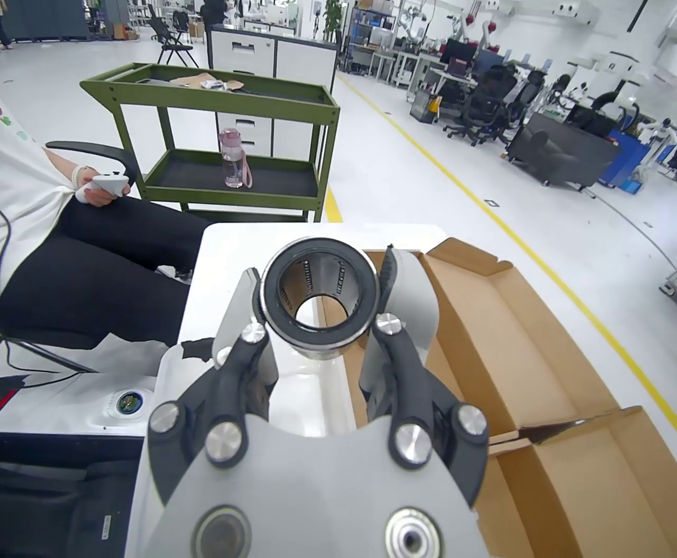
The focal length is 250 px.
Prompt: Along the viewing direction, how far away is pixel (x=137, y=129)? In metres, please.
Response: 2.07 m

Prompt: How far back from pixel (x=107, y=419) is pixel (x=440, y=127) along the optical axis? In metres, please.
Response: 3.09 m

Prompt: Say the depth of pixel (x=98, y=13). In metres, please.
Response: 3.68 m

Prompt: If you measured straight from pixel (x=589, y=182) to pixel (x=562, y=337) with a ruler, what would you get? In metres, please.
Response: 3.26 m

